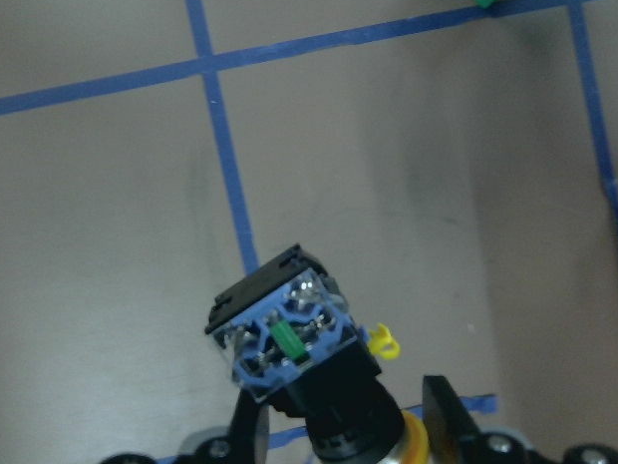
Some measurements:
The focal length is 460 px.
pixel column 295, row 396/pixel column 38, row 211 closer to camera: pixel column 295, row 396
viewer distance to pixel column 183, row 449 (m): 0.293
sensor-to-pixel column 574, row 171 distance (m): 0.299
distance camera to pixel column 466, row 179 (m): 0.295
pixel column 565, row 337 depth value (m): 0.303
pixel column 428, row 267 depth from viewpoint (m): 0.296
